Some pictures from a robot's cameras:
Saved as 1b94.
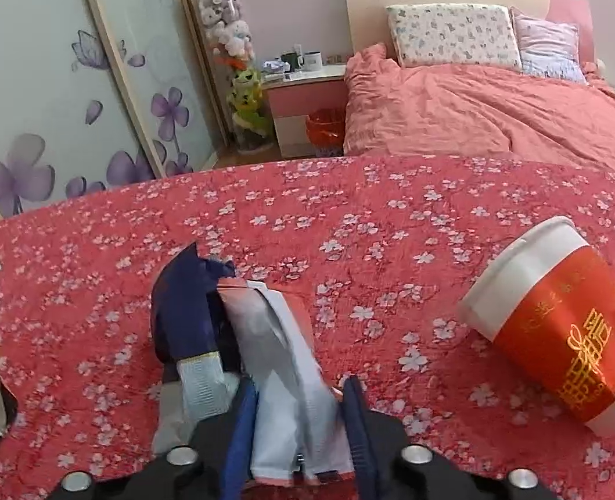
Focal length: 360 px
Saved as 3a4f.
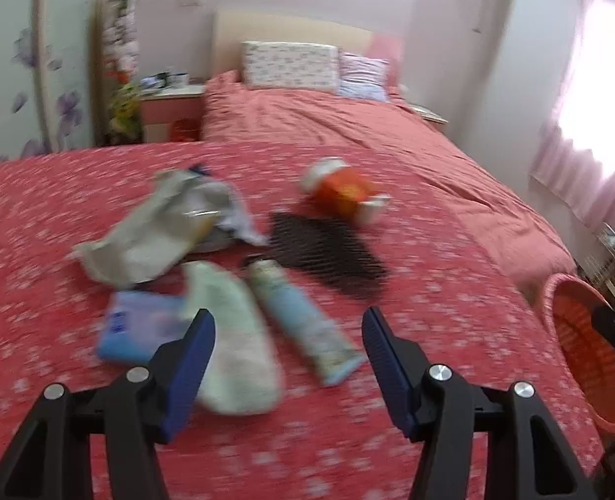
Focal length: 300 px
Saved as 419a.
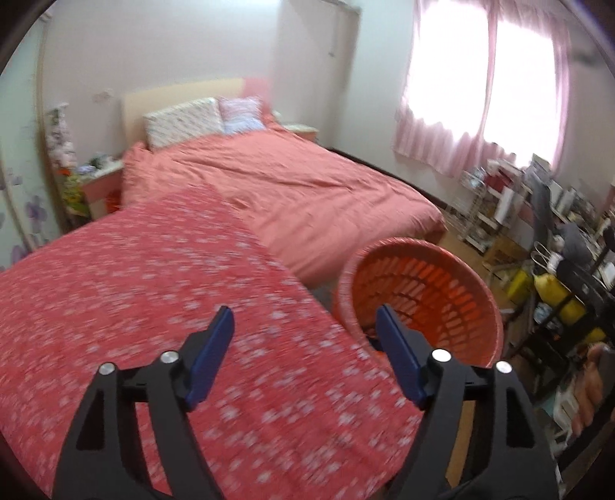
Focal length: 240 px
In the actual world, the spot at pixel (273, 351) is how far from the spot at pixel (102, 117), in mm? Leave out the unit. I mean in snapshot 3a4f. 2339
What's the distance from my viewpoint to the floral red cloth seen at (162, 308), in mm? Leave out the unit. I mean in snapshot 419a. 228
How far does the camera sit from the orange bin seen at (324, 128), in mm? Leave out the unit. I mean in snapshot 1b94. 1620
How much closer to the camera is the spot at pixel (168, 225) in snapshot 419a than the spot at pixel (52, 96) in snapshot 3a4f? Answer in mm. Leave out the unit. 629
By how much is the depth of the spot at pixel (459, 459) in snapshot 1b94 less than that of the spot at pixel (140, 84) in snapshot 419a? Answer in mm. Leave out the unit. 1146
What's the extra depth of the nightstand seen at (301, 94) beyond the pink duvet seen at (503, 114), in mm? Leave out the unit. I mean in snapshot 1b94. 650
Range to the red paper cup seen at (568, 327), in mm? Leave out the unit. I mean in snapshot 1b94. 100
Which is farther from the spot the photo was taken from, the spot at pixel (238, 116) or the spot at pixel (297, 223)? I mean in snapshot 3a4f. spot at pixel (238, 116)
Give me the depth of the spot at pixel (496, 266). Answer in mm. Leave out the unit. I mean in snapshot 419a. 1396
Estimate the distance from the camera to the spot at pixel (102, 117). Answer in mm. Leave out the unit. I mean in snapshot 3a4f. 1698
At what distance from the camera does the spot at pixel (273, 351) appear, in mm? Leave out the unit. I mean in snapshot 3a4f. 198
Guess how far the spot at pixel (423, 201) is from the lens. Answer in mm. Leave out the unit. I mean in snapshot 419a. 1106
